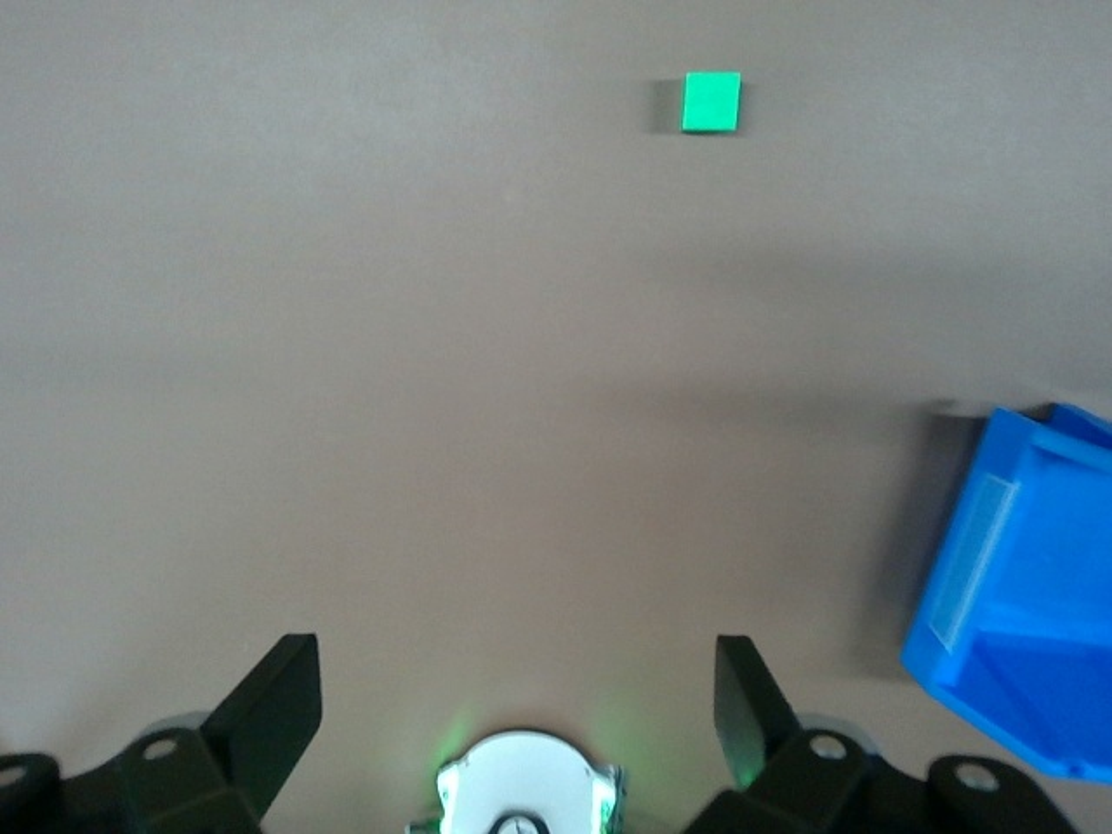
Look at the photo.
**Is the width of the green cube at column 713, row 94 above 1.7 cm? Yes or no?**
Yes

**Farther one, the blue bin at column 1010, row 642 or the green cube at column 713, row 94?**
The blue bin

